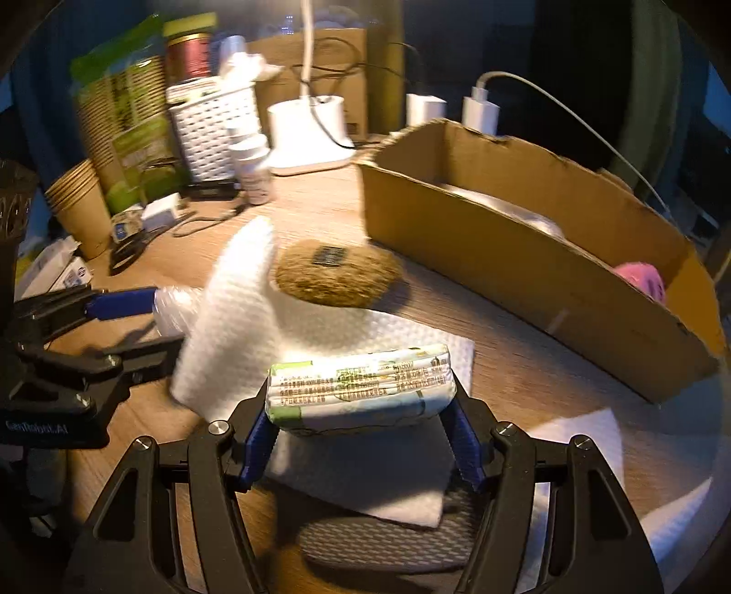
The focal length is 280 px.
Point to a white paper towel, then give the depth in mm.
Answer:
[238,320], 115 mm

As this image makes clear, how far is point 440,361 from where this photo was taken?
0.298 ft

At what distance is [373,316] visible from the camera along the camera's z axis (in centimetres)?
15.0

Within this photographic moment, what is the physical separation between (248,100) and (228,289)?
257 millimetres

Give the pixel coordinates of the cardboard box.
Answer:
(526, 275)

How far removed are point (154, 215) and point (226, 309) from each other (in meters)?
0.22

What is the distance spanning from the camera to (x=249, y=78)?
22.5cm

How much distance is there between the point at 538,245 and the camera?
107mm

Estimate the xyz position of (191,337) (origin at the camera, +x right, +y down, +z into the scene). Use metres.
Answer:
(-0.075, 0.017, 0.108)

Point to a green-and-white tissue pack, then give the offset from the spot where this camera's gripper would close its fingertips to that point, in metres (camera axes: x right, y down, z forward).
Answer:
(361, 389), offset (-0.001, -0.008, -0.042)

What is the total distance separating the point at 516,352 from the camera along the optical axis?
14.1 centimetres

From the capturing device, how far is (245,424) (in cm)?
7.7

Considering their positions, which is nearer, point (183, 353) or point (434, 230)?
point (183, 353)

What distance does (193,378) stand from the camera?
0.345ft

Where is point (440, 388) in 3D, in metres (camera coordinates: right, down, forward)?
(0.026, 0.029, 0.086)

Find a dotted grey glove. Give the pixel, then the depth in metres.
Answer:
(387, 539), 0.076 metres

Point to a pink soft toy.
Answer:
(642,281)

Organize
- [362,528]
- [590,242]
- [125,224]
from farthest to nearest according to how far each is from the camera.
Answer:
[125,224] > [590,242] > [362,528]

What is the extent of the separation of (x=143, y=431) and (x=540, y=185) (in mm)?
336

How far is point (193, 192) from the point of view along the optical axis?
10.59 inches

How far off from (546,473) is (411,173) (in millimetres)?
218

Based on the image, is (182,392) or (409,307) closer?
(182,392)
